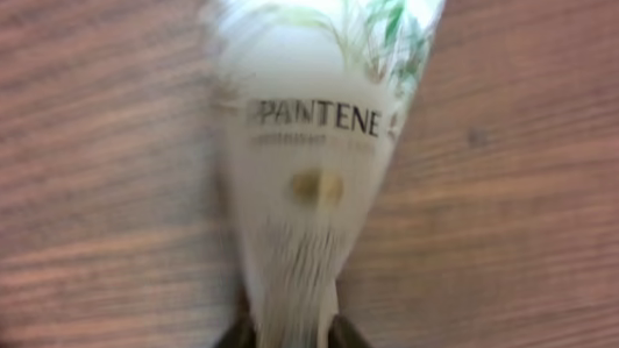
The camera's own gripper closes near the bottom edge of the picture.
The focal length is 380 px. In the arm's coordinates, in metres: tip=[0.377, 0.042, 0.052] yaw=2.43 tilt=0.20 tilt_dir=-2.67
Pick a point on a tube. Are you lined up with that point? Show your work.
Tube: pixel (311, 163)
Spot straight below the gripper: (288, 334)
Offset right in the picture ≈ 0.010 m
Offset up in the picture ≈ 0.038 m
Picture right, in the arm's axes = (cos(yaw), sin(yaw)) = (cos(2.43), sin(2.43)) = (-0.757, 0.653)
Picture up, in the arm's axes = (-sin(yaw), cos(yaw)) = (-0.653, -0.757)
Move = offset right · picture right + offset up · picture up = 0.010 · (-0.757, 0.653) + 0.038 · (-0.653, -0.757) = (-0.032, -0.022) m
Goal = tip + move = (0.377, 0.042) + (-0.032, -0.022) = (0.345, 0.020) m
Distance to move = √((-0.032)² + (-0.022)²) = 0.039 m
Lined up (within 0.02 m)? 0.039 ≥ 0.02, so no
